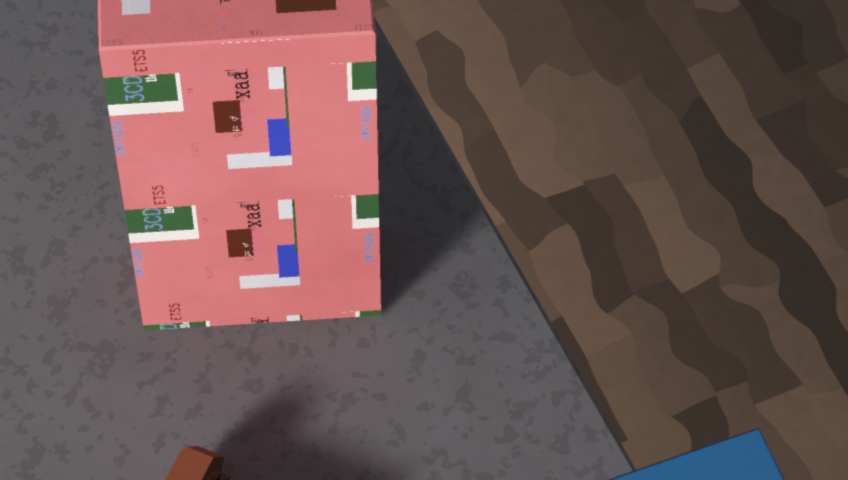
Relative to the camera, the box at [246, 157] sits at a depth of 980 millimeters.
Of the point at [316, 239] and the point at [777, 324], the shallower in depth is the point at [316, 239].
The photo places the point at [105, 114] at a depth of 1121 millimeters.
Straight-line distance, the point at [401, 420] to the box at [246, 157]: 129 millimeters.
